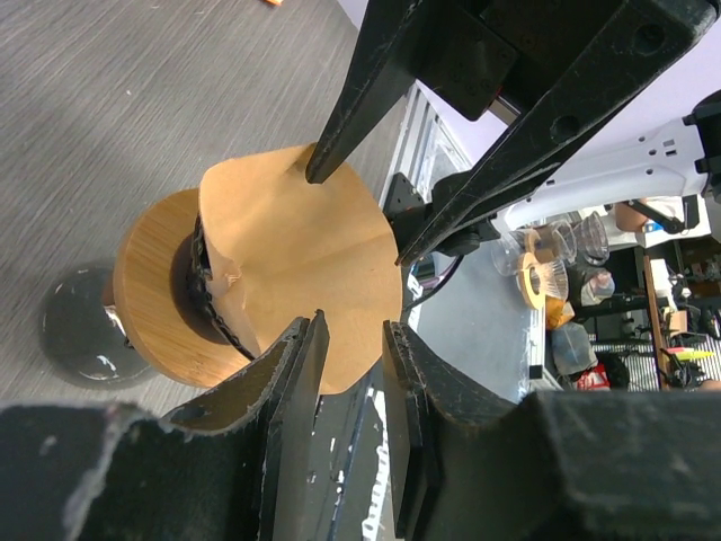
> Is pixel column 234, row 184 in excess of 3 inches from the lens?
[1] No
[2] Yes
[2] Yes
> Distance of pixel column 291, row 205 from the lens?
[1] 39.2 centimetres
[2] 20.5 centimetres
[2] 20.5 centimetres
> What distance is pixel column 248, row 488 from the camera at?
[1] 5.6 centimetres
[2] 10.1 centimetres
[1] 5.6 centimetres
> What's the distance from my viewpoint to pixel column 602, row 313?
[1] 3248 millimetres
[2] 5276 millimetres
[1] 3248 millimetres
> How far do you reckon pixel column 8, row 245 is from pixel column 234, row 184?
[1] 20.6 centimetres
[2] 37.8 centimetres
[1] 20.6 centimetres
